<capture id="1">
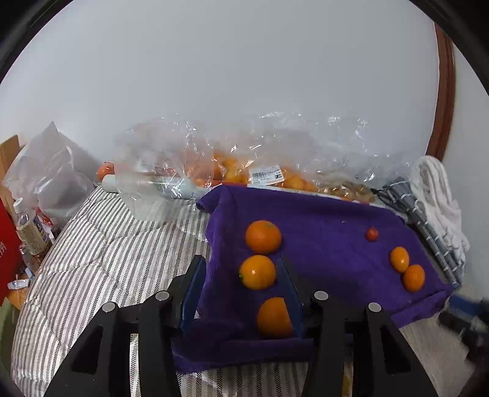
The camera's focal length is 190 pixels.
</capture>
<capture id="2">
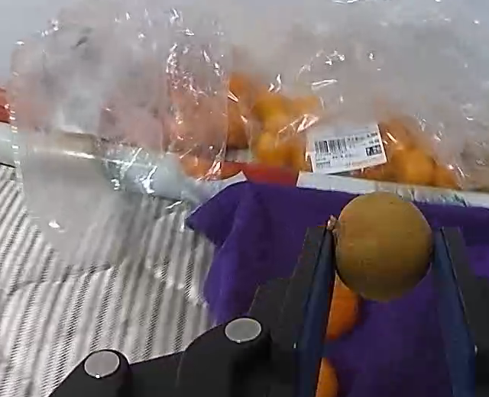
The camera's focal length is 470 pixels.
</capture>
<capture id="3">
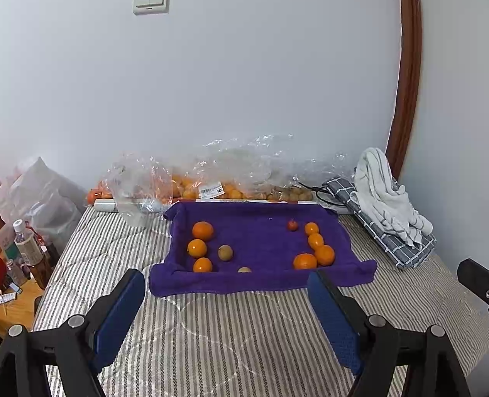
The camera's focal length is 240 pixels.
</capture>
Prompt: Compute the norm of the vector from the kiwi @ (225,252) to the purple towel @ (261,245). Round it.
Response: ~0.09 m

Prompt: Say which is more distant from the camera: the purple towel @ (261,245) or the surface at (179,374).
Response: the purple towel @ (261,245)

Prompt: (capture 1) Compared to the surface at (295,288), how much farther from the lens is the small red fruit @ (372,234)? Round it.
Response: ~0.16 m

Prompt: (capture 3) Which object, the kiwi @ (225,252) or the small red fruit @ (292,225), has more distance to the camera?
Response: the small red fruit

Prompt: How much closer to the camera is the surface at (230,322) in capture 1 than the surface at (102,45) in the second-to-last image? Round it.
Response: 0.21 m

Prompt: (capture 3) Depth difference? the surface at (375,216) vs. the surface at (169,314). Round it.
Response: ~0.20 m

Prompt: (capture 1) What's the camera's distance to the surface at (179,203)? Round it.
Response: ~0.27 m

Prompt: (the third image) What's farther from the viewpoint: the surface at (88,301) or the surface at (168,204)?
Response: the surface at (168,204)

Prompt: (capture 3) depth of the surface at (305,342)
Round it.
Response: ~0.29 m

